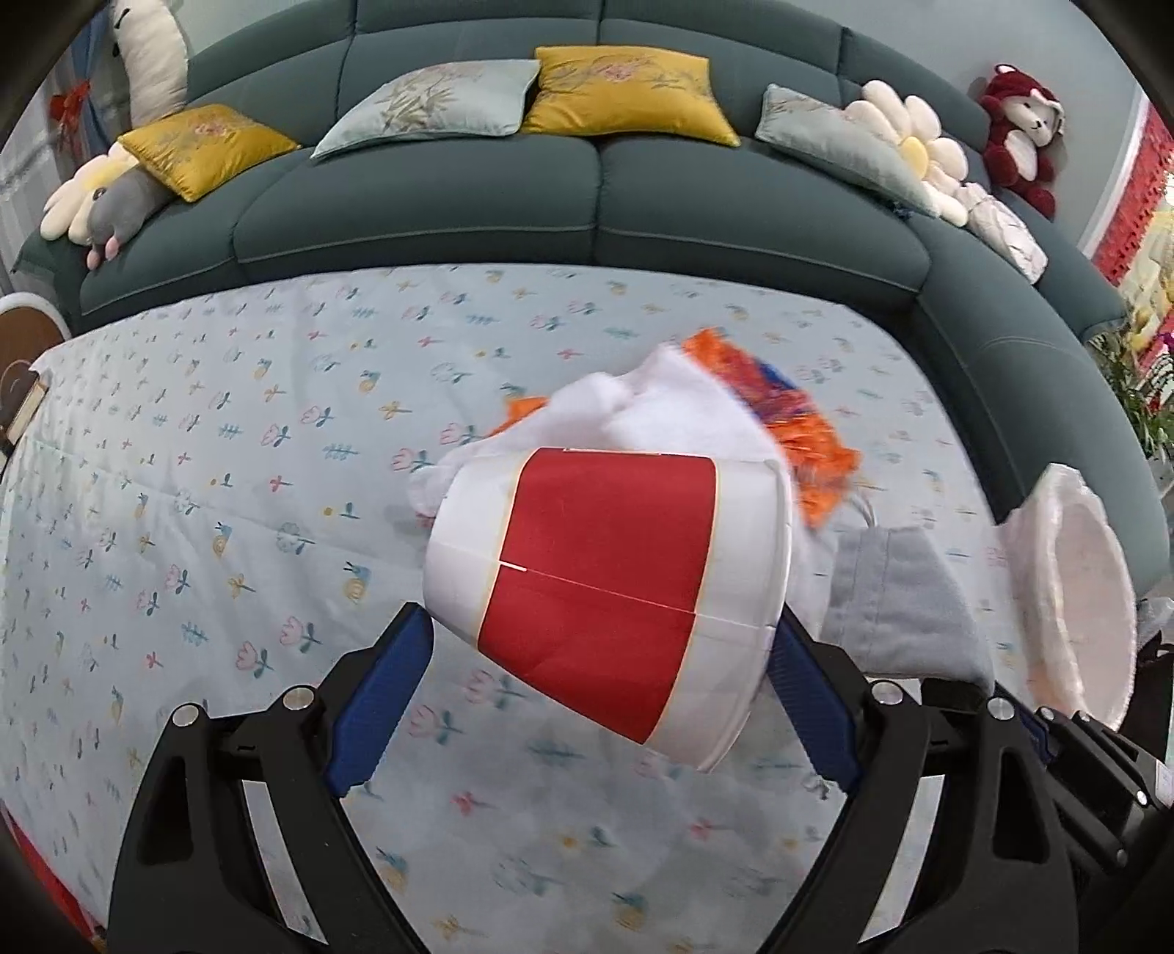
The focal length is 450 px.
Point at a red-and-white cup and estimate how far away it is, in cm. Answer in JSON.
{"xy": [625, 584], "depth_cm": 10.1}
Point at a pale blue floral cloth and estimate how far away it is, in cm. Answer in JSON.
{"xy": [210, 528], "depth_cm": 19.2}
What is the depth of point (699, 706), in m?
0.09
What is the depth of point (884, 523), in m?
0.23
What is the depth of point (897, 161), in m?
0.63
